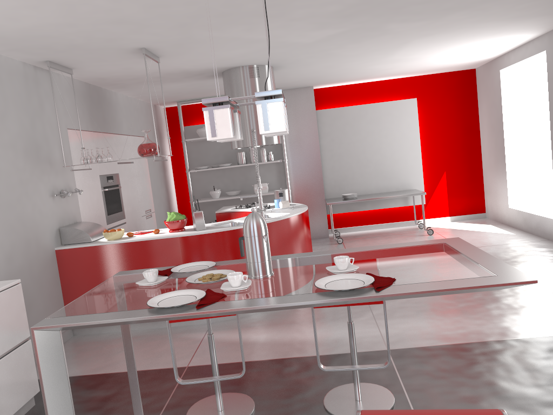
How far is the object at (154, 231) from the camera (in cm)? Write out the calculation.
Endpoints: (134, 232), (159, 231)
Physical size ~ 25.5 cm
Size in the image = sqrt((159 - 134)**2 + (232 - 231)**2) = 25 px
Focal length ~ 480 px
Depth = focal length * physical size / size in the image = 480 * 25.5 / 25 = 489.6 cm
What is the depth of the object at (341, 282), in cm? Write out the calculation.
Endpoints: (315, 284), (374, 279)
Physical size ~ 21.6 cm
Size in the image = sqrt((374 - 315)**2 + (284 - 279)**2) = 59 px
Depth = focal length * physical size / size in the image = 480 * 21.6 / 59 = 175.7 cm
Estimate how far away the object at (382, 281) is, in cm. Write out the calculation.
Endpoints: (366, 273), (395, 279)
Physical size ~ 10.8 cm
Size in the image = sqrt((395 - 366)**2 + (279 - 273)**2) = 30 px
Depth = focal length * physical size / size in the image = 480 * 10.8 / 30 = 172.8 cm
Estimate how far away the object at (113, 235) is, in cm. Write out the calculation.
Endpoints: (102, 234), (124, 232)
Physical size ~ 20.9 cm
Size in the image = sqrt((124 - 102)**2 + (234 - 232)**2) = 22 px
Depth = focal length * physical size / size in the image = 480 * 20.9 / 22 = 456.0 cm
